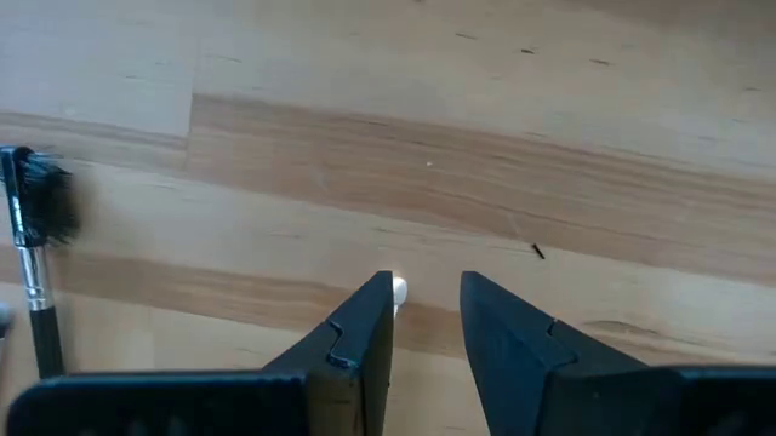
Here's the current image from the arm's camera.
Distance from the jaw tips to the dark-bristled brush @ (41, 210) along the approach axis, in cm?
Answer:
about 1.4 cm
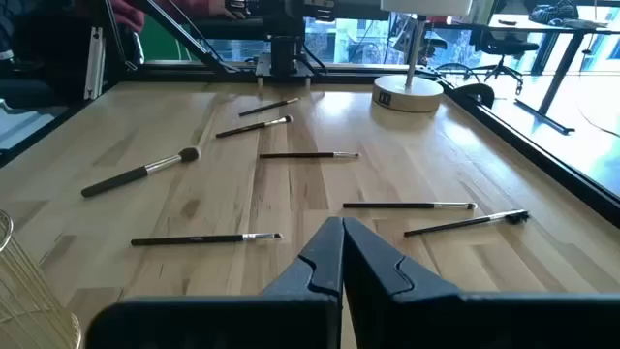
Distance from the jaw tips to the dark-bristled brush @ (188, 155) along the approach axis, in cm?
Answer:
about 30.6 cm
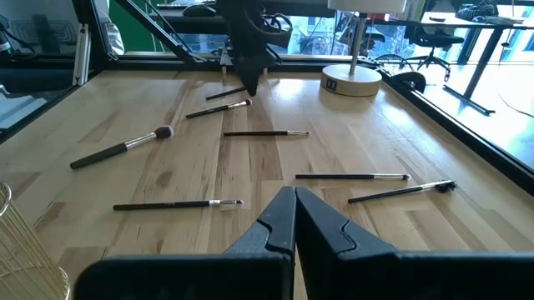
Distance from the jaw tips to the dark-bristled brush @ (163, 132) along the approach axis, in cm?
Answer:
about 30.6 cm
